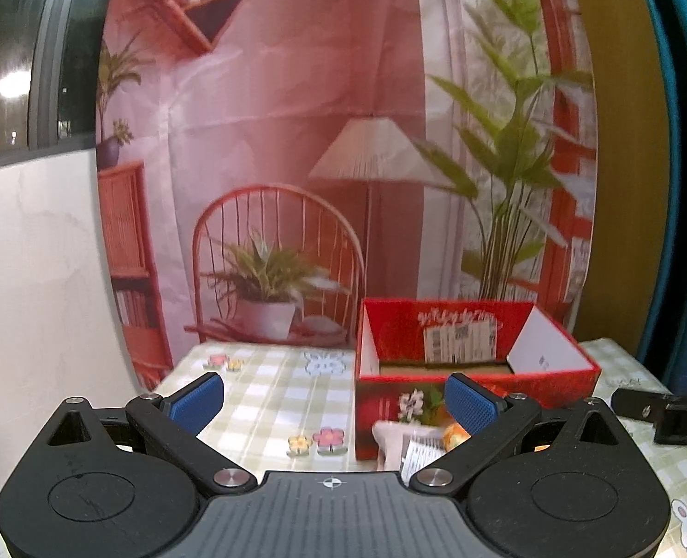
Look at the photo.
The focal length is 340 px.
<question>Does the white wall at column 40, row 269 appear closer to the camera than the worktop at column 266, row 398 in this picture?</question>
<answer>no</answer>
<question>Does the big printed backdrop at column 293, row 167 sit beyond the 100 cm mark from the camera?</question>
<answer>no</answer>
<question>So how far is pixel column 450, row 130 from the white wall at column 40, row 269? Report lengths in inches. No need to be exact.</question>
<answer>about 44 in</answer>
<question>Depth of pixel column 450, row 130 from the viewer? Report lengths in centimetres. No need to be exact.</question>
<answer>about 58 cm</answer>
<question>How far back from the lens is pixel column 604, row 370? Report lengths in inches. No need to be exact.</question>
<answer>about 20 in</answer>
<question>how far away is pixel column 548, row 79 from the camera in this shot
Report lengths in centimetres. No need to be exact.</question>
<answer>about 51 cm</answer>
